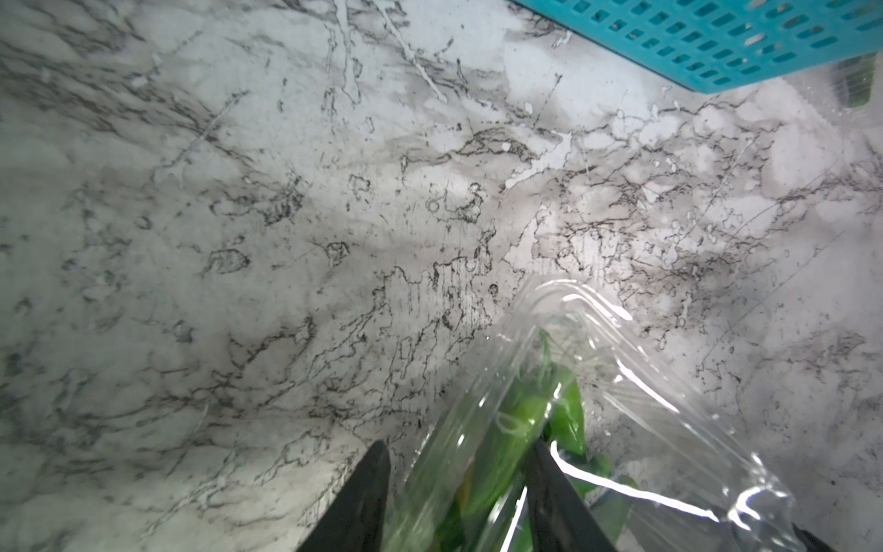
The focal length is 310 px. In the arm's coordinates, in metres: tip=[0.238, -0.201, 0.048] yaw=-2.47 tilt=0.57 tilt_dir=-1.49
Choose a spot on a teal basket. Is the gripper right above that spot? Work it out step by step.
Teal basket: at (722, 44)
Where the gripper would land: (419, 405)
Error right in the image ≈ 0.137 m
Error up in the image ≈ 0.153 m
Image right, in the arm's axes = (cos(yaw), sin(yaw)) = (cos(-2.47), sin(-2.47)) = (-0.783, -0.622)
Image up, in the arm's axes = (-sin(yaw), cos(yaw)) = (0.622, -0.783)
Move = error right × image right + error up × image up = 0.137 × (-0.783, -0.622) + 0.153 × (0.622, -0.783) = (-0.012, -0.205) m
New position = tip + move = (0.238, -0.201) + (-0.012, -0.205) = (0.226, -0.406) m
Distance to move = √((-0.012)² + (-0.205)²) = 0.205 m
Lined up (within 0.02 m)? 0.205 ≥ 0.02, so no
